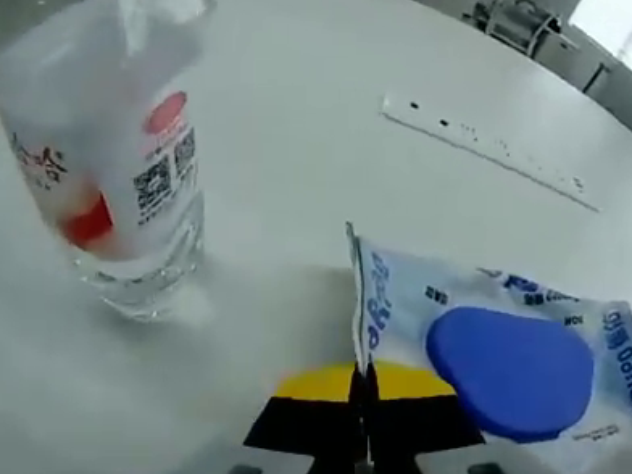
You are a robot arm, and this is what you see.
direct distance the wet-wipe packet @ (516, 353)–the flat power strip @ (484, 144) (cm) ... 22.0
farther target (the flat power strip @ (484, 144), the wet-wipe packet @ (516, 353)) ... flat power strip
depth order the spot at pixel (615, 432) vs the spot at pixel (171, 212) - farther ... spot at pixel (615, 432)
camera range gap the spot at pixel (486, 134) over the spot at pixel (94, 344) (cm) ... 18.6
